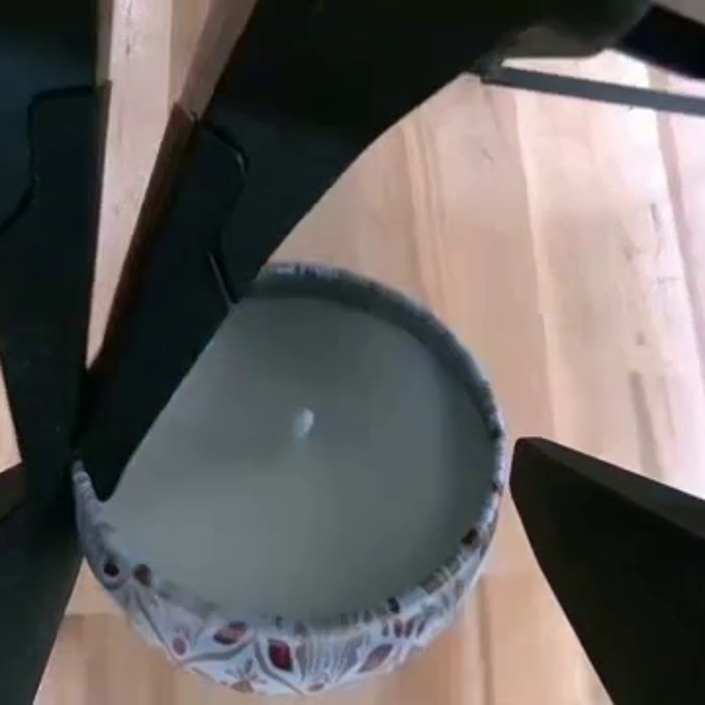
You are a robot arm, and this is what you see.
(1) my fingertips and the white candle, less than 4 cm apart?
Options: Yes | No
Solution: Yes
